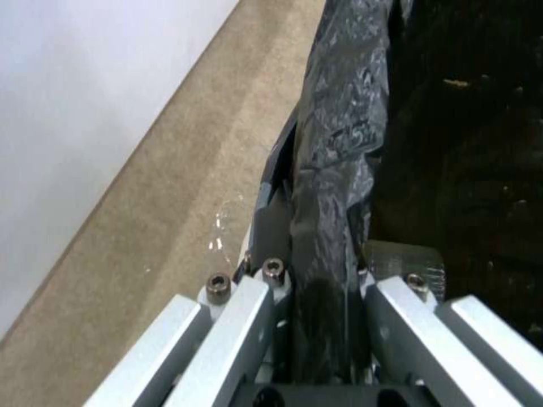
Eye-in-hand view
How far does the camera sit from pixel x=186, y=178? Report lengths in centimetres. 54.1
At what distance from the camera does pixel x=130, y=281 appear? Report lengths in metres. 0.440
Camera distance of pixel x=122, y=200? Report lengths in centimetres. 49.3
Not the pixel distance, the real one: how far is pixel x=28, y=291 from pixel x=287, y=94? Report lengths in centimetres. 58.2
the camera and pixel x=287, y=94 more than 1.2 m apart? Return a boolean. false
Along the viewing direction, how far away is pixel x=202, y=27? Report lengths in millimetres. 652
